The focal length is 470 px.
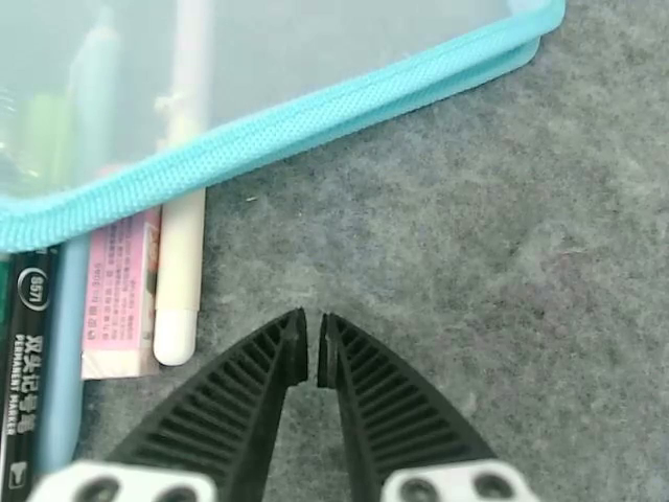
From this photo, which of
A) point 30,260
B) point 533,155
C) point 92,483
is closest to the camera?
point 92,483

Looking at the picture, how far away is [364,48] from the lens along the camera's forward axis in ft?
0.57

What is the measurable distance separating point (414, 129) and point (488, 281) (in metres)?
0.06

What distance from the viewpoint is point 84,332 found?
0.446ft

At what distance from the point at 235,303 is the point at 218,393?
51 millimetres

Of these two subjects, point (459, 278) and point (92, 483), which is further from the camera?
point (459, 278)

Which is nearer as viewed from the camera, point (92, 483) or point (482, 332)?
point (92, 483)

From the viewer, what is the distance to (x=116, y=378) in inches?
5.49

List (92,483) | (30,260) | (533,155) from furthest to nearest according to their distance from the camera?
(533,155) → (30,260) → (92,483)

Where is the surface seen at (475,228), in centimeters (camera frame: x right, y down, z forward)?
(4.6, -0.8, 16.4)

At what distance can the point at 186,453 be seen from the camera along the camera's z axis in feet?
0.28

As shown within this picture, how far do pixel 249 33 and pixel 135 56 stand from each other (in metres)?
0.04

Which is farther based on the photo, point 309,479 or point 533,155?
point 533,155

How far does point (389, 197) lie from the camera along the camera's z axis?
0.16 m

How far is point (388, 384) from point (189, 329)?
6.7 centimetres

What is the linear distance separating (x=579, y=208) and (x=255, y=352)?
12.7 cm

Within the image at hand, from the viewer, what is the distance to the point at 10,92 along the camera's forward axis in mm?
152

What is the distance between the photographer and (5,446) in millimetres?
127

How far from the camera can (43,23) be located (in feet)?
0.52

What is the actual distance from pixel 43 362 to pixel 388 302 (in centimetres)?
10.4

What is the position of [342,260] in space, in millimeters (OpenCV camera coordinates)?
(-1, 3, 155)

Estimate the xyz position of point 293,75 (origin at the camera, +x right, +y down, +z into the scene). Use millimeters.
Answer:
(-18, -62, 167)

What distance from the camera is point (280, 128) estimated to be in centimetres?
13.9
